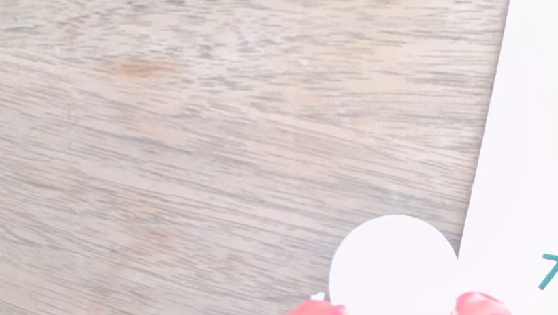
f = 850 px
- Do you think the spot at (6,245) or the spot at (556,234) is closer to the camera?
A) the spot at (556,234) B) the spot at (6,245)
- A
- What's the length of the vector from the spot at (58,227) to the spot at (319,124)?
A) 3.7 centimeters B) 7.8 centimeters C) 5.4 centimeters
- C
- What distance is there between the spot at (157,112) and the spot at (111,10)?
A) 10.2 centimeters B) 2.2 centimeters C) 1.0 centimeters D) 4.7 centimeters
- B
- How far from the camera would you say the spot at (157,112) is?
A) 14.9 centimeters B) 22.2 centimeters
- A
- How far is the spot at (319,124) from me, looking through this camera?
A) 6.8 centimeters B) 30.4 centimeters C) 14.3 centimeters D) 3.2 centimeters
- C
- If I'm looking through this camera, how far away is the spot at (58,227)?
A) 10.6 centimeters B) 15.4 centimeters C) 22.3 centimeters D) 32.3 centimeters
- B
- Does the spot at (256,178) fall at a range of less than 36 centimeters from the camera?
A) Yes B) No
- A
